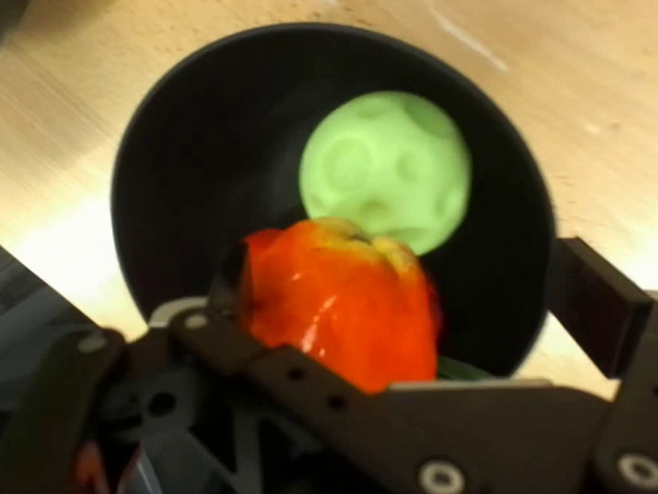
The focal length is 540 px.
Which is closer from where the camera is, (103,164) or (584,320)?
(584,320)

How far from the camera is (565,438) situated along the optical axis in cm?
8.2

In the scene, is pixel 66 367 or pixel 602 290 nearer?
pixel 66 367

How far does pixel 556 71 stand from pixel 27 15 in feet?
0.868

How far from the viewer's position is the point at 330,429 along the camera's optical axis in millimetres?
75

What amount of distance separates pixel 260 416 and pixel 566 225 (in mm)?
186

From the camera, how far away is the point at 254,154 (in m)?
0.241

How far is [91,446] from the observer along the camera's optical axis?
83mm

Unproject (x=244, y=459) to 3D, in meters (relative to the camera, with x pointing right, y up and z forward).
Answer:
(-0.016, -0.039, 0.099)

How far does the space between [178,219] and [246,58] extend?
7.9 centimetres

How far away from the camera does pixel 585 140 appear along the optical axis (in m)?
0.219

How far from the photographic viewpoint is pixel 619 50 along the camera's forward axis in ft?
0.675

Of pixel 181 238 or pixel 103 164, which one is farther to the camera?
pixel 103 164

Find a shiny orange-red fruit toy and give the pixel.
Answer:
[335, 311]

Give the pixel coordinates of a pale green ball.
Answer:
(386, 165)

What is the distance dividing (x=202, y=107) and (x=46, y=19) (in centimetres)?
13.7

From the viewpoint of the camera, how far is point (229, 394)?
0.095 m

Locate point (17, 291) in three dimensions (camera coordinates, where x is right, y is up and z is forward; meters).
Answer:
(-0.829, -0.119, 1.419)

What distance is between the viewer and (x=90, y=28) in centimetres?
27.6
